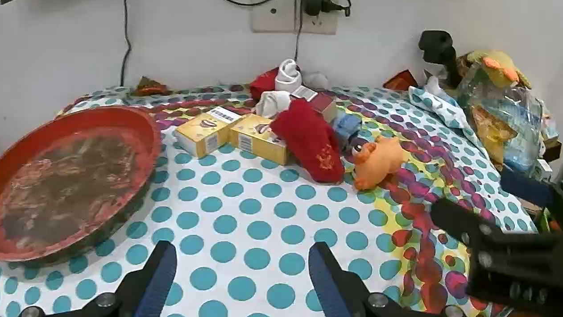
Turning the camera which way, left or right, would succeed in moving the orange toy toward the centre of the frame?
right
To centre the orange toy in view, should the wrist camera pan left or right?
right
